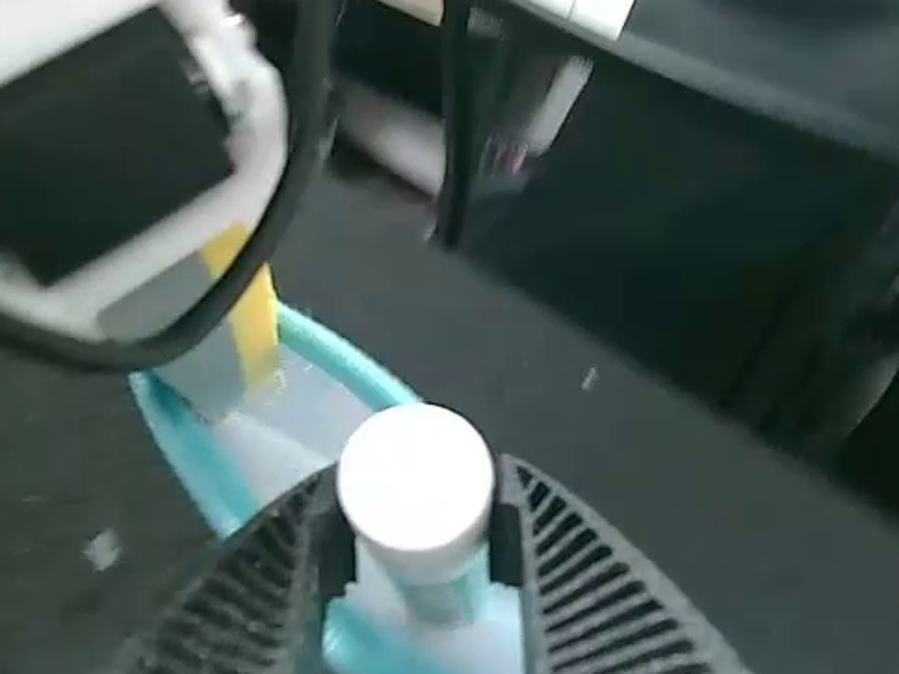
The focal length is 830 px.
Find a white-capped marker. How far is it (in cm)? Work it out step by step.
Pixel: (416, 474)
Edges: (344, 515), (489, 515)
Apparent span = 489 - 344 = 145 px
Real span ≈ 2.0 cm
Depth = focal length * real span / apparent span = 830 * 2.0 / 145 = 11.4 cm
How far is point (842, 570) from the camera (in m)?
0.36
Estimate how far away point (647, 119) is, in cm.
68.9
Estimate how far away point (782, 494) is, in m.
0.40
